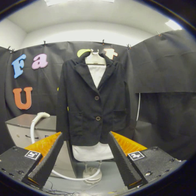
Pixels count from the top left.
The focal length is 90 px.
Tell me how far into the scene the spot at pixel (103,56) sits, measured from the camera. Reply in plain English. The estimated depth of the spot at pixel (103,56) from the camera is 55.2 cm.
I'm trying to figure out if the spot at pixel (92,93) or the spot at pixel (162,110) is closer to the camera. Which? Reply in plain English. Between the spot at pixel (162,110) and the spot at pixel (92,93), the nearer to the camera turns out to be the spot at pixel (92,93).
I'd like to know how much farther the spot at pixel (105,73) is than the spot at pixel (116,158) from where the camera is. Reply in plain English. How much farther the spot at pixel (105,73) is than the spot at pixel (116,158) from the camera: 41.2 cm.
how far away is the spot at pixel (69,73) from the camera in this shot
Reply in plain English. The spot at pixel (69,73) has a depth from the camera of 47.3 cm.
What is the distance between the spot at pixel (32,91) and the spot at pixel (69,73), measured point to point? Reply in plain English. Measured in 3D, the distance from the spot at pixel (32,91) to the spot at pixel (69,73) is 65.0 cm.
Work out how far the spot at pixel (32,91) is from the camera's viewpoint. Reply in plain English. The camera is separated from the spot at pixel (32,91) by 78.5 cm.
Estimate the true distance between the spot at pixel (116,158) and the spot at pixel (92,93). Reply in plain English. The 3D distance between the spot at pixel (116,158) and the spot at pixel (92,93) comes to 41.5 cm.
